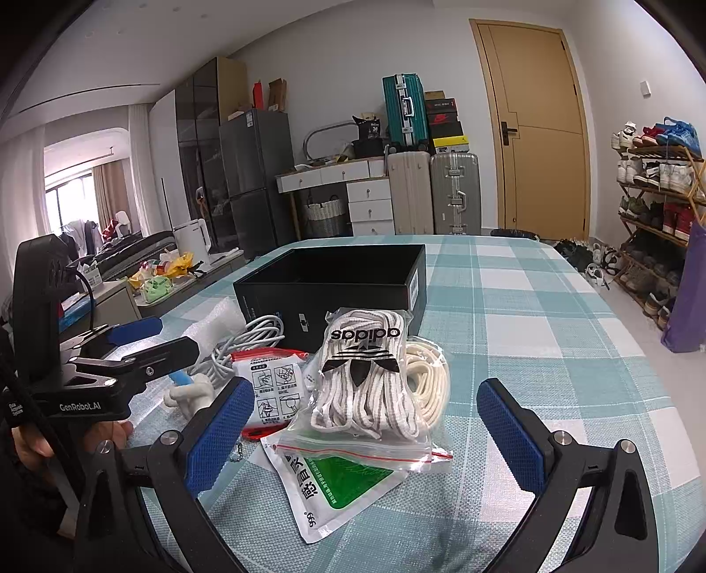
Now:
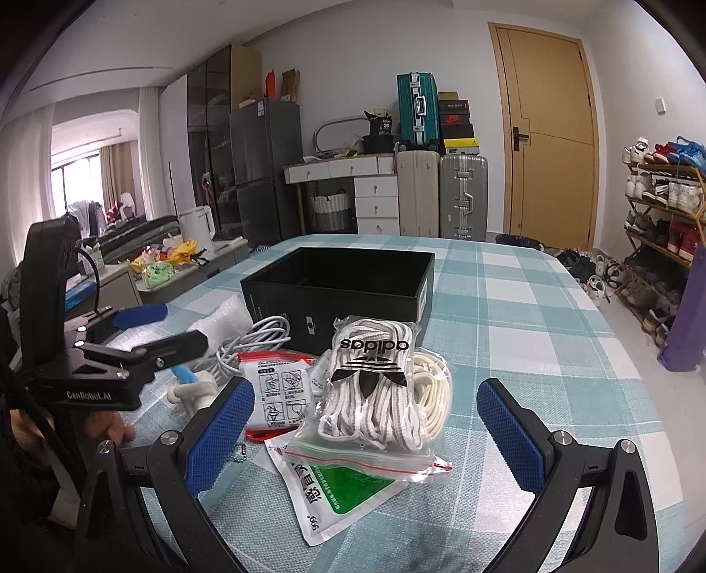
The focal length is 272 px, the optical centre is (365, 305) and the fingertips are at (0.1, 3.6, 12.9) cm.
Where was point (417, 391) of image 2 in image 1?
[413, 381]
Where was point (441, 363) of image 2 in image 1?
[437, 351]
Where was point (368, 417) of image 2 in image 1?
[360, 405]
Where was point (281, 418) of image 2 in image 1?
[275, 413]
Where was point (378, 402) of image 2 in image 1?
[370, 390]
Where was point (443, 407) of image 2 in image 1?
[440, 394]
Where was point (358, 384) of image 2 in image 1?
[349, 373]
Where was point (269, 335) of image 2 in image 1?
[263, 334]
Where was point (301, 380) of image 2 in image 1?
[294, 374]
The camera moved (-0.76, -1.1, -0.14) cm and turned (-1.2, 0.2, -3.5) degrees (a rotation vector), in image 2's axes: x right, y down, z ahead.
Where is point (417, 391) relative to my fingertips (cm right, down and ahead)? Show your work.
Match in image 1: (413, 381)
Lens distortion: too large to triangulate
Estimated depth ~ 18.6 cm
Right of the camera ~ 3.8 cm
Down from the camera ~ 6.2 cm
From the fingertips = (right, down, depth) - fingertips = (3.8, 6.2, 18.6) - (0.1, 3.6, 12.9) = (3.7, 2.6, 5.7) cm
Would closing now pinch that exact spot? no
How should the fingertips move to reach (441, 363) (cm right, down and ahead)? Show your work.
Match in image 1: (437, 351)
Lens distortion: small
With the camera's turn undone = (437, 351) rotated by (1.2, -0.2, 3.5) degrees = (433, 349)
Shift in y = 349 - 363 = -14 px
Pixels from centre = 349 - 305 = 44 px
Depth = (focal length * move down - pixels from centre * move ahead) / shift = (272 * (-1.1) - 44 * (-0.14)) / (-14) = (-299.2 - (-6.16)) / (-14) = -293.04 / (-14) = 20.9 cm
Right of the camera ~ 6.2 cm
Down from the camera ~ 4.7 cm
From the fingertips = (right, down, depth) - fingertips = (6.2, 4.7, 20.9) - (0.1, 3.6, 12.9) = (6.1, 1.1, 8.0) cm
Would closing now pinch that exact spot? no
